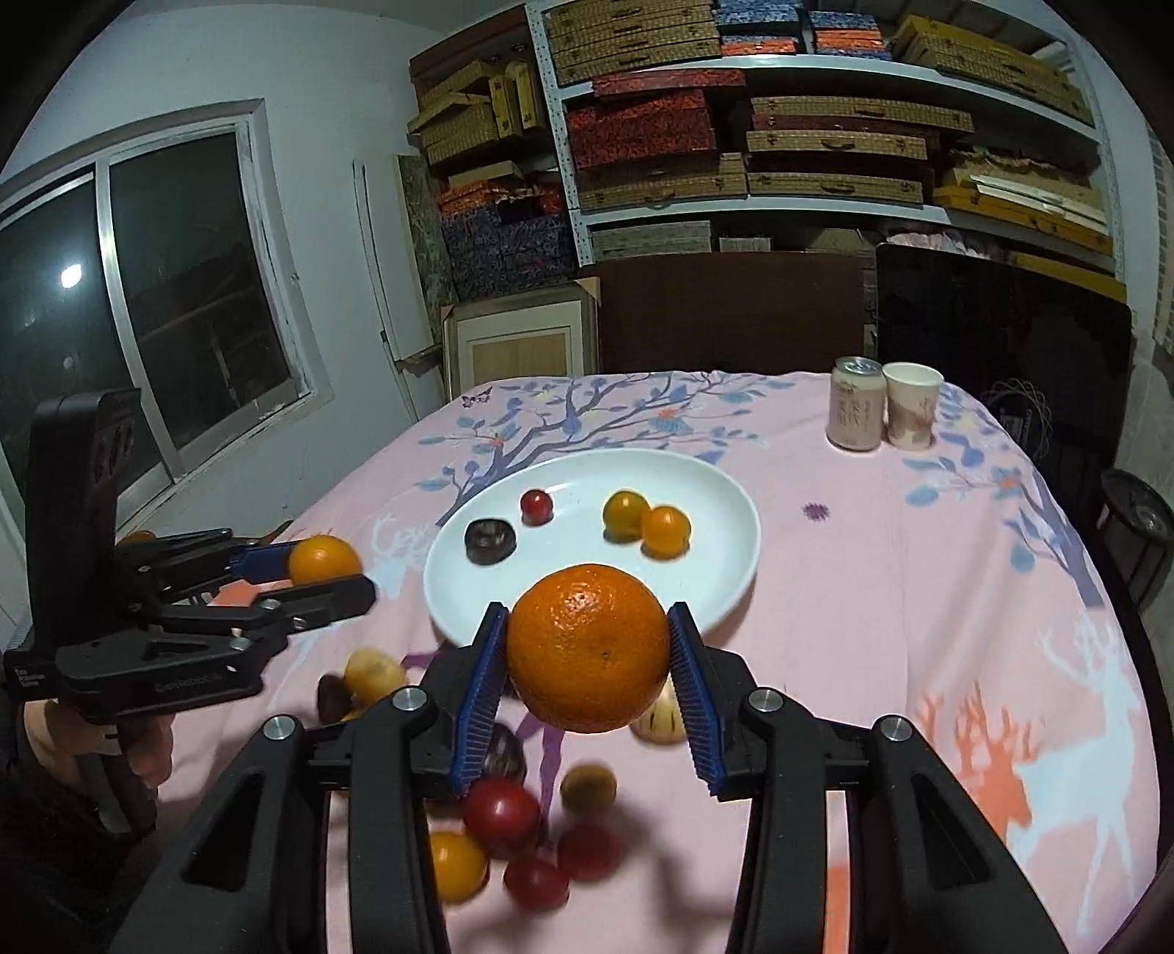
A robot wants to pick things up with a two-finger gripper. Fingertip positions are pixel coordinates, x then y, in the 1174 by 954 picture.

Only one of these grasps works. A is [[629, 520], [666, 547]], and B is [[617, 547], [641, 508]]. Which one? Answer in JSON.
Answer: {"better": "B", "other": "too_narrow"}

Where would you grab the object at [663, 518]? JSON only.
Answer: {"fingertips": [[594, 533], [704, 535]]}

